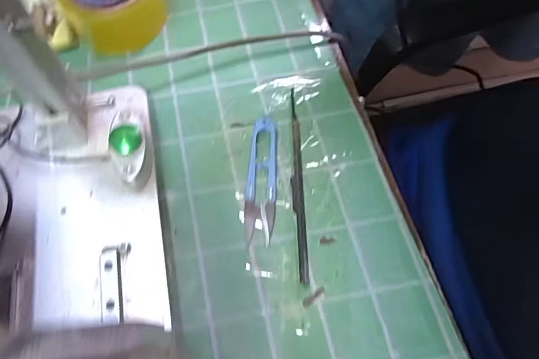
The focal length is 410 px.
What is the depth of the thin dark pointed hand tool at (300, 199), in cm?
32.7
